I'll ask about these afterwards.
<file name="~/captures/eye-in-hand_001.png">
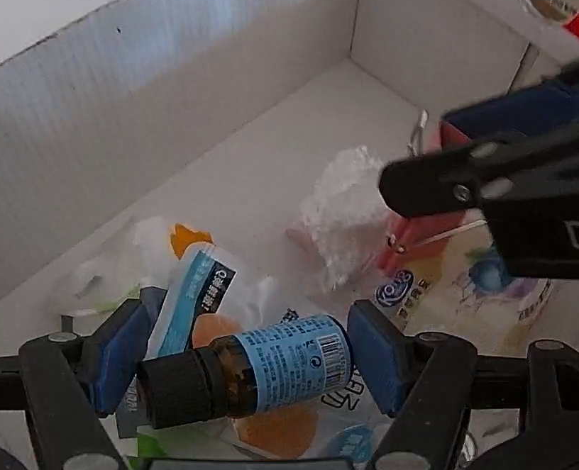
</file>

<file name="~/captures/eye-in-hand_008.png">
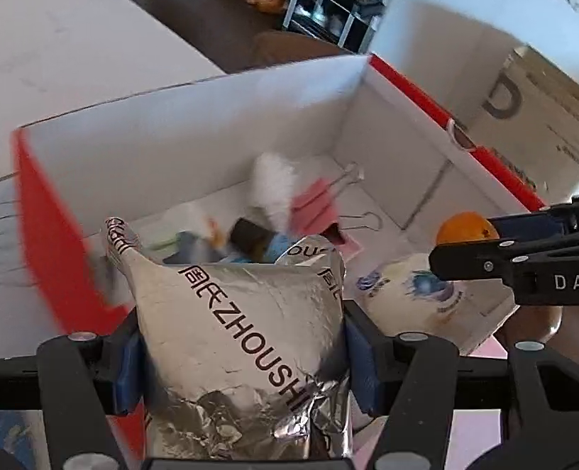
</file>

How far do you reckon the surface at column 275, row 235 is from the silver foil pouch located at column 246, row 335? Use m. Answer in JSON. {"value_m": 0.251}
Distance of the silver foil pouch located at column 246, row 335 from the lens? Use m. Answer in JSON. {"value_m": 0.114}
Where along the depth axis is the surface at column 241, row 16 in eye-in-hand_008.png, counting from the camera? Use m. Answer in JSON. {"value_m": 2.177}
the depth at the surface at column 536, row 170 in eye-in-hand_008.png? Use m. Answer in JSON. {"value_m": 1.615}
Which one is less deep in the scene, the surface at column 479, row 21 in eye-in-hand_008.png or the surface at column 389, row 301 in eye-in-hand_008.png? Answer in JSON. {"value": "surface at column 389, row 301 in eye-in-hand_008.png"}
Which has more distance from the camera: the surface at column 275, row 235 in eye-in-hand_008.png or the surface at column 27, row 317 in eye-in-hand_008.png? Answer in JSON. {"value": "surface at column 275, row 235 in eye-in-hand_008.png"}
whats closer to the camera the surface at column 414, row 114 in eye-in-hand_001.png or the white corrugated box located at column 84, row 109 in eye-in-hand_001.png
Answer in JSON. {"value": "white corrugated box located at column 84, row 109 in eye-in-hand_001.png"}
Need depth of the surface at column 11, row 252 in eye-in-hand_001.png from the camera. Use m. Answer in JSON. {"value_m": 0.212}
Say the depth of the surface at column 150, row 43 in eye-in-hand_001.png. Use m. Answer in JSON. {"value_m": 0.202}
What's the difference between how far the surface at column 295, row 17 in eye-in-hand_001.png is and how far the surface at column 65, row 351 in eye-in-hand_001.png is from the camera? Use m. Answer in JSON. {"value_m": 0.158}
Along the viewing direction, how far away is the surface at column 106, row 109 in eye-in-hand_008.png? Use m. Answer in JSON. {"value_m": 0.274}
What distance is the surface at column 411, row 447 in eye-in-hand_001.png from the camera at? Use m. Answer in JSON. {"value_m": 0.067}
